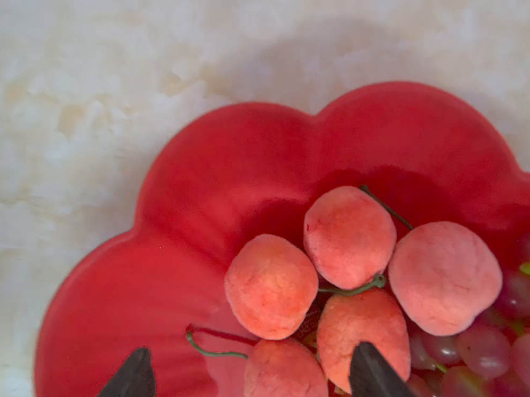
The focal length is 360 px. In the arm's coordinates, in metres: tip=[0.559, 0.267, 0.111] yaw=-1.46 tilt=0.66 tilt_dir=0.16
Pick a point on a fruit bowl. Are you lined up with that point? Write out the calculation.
Fruit bowl: pixel (235, 178)
Going straight down, the gripper lands at: (254, 314)
Gap right in the picture ~ -0.008 m
Gap up in the picture ~ 0.055 m
Picture right, in the arm's axes = (cos(yaw), sin(yaw)) = (cos(-1.46), sin(-1.46)) = (0.111, -0.994)
Picture up, in the arm's axes = (-sin(yaw), cos(yaw)) = (0.994, 0.111)
Move = gap right * picture right + gap up * picture up = -0.008 * (0.111, -0.994) + 0.055 * (0.994, 0.111) = (0.054, 0.014) m
Goal = tip + move = (0.559, 0.267) + (0.054, 0.014) = (0.613, 0.281) m
Distance to move = sqrt(0.054**2 + 0.014**2) = 0.056 m
Lined up (within 0.02 m)? 0.056 >= 0.02, so no
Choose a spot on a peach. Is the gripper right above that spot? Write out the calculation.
Peach: pixel (445, 269)
Going straight down, the gripper lands at: (254, 314)
Gap right in the picture ~ 0.074 m
Gap up in the picture ~ 0.018 m
Picture right, in the arm's axes = (cos(yaw), sin(yaw)) = (cos(-1.46), sin(-1.46)) = (0.111, -0.994)
Picture up, in the arm's axes = (-sin(yaw), cos(yaw)) = (0.994, 0.111)
Move = gap right * picture right + gap up * picture up = 0.074 * (0.111, -0.994) + 0.018 * (0.994, 0.111) = (0.026, -0.072) m
Goal = tip + move = (0.559, 0.267) + (0.026, -0.072) = (0.585, 0.195) m
Distance to move = sqrt(0.026**2 + (-0.072)**2) = 0.077 m
Lined up (within 0.02 m)? 0.077 >= 0.02, so no
